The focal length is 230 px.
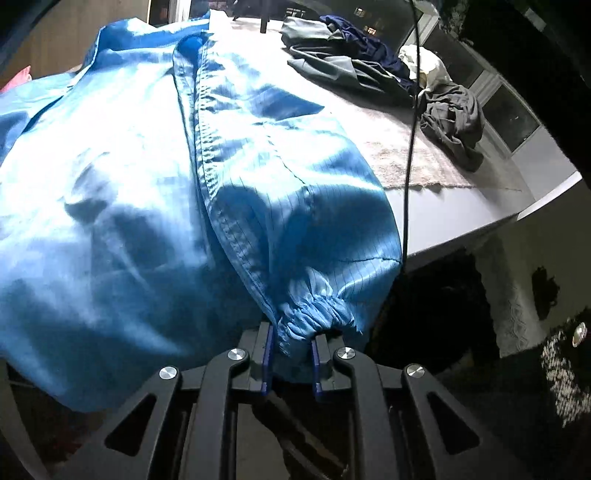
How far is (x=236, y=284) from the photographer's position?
124 millimetres

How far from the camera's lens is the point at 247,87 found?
0.205 metres

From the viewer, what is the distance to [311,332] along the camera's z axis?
0.331 ft

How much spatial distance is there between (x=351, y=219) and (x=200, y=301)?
10.1cm

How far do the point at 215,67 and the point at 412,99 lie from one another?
0.353m

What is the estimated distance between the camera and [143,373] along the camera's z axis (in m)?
0.103

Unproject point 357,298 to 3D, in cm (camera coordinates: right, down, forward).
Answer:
(3.5, 2.7, 11.8)

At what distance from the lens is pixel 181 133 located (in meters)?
0.170

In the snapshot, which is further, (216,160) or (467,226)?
(467,226)

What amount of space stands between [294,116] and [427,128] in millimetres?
287

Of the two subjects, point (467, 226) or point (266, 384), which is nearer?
point (266, 384)

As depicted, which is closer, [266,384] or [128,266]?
[266,384]

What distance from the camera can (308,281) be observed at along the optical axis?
119 millimetres

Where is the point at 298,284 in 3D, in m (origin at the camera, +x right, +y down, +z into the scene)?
(0.003, 0.019, 0.119)

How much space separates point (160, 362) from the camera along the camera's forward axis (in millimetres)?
106

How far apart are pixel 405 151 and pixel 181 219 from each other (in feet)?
0.941

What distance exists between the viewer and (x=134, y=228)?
0.115 m

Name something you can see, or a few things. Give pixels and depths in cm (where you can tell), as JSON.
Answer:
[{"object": "patterned cover", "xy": [388, 161]}, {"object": "gathered cuff", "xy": [318, 308], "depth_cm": 10.9}, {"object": "table", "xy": [462, 207]}]
